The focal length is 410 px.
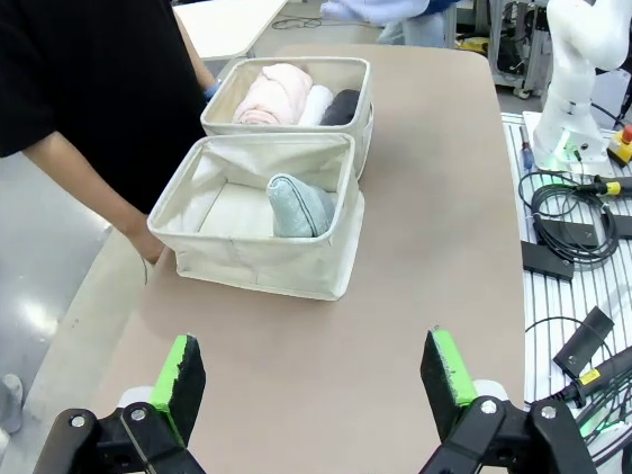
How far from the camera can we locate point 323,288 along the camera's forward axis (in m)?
0.574

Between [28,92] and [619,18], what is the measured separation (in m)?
1.061

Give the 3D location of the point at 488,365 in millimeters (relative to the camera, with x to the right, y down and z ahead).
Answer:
(233, 172, 498)

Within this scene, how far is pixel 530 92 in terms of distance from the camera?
2340 millimetres

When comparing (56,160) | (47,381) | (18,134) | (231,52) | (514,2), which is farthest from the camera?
(514,2)

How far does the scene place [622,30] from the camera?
559mm

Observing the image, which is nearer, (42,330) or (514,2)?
(42,330)

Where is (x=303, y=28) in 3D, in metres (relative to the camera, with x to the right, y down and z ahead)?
(-0.109, -1.939, 3.462)

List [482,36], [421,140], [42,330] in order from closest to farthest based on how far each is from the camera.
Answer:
[421,140]
[42,330]
[482,36]

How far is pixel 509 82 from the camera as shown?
7.565ft

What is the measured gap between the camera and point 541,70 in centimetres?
218.4

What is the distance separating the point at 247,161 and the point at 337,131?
0.540 ft

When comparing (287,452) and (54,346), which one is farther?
(54,346)

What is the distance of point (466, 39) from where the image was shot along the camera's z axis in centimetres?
246.3

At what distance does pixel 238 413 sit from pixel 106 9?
2.145 feet

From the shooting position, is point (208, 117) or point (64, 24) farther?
point (208, 117)

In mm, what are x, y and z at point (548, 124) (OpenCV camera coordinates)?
(573, -274, 864)

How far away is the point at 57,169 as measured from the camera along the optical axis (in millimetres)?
591

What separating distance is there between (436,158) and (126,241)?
169.4 centimetres

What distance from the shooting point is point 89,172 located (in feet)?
2.125

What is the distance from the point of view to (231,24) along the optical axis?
1330 mm

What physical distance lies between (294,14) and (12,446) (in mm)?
4200

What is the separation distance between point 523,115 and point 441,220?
60.7 centimetres
